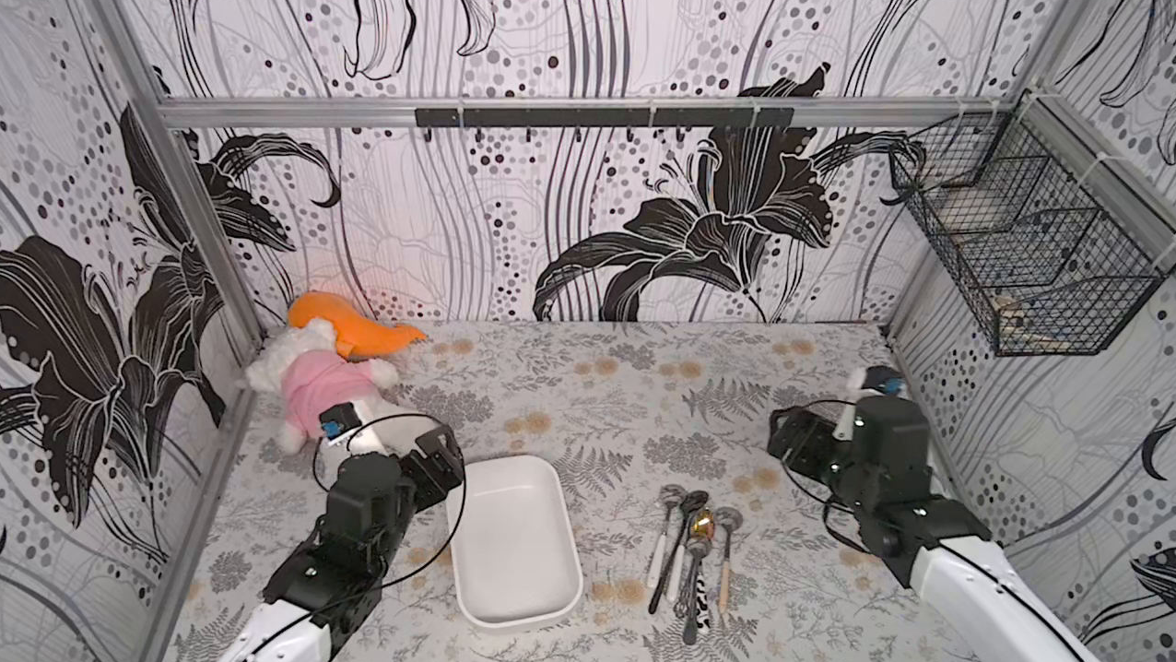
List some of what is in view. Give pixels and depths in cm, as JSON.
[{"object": "black bar on rail", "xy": [453, 117], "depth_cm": 92.7}, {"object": "orange plush toy", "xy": [356, 333], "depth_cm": 117.4}, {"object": "black wire basket", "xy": [1039, 237], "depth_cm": 90.0}]
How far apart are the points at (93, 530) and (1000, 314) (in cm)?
109.8
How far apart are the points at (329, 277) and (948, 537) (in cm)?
100.3
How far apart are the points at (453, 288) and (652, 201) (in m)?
0.38
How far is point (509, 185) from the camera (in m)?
1.05
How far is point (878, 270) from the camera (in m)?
1.19
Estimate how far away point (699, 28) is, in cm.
87.8
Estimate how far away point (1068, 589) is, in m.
0.87
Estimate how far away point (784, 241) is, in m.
1.15
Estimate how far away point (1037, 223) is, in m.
0.92
